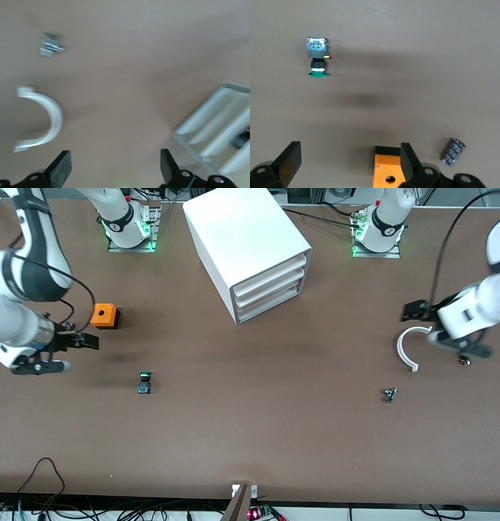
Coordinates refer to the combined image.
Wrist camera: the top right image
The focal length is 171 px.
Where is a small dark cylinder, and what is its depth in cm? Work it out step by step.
Pixel: (452, 152)
Edge pixels: (444, 164), (459, 140)
Size in pixels = √((459 − 444)² + (164 − 140)²) = 28 px
Real size ≈ 6.7 cm
Distance = focal length × real size / size in pixels = 171 × 6.7 / 28 = 40.9 cm
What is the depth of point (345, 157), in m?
0.432
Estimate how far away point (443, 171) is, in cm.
43.5
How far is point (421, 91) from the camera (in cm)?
37.4
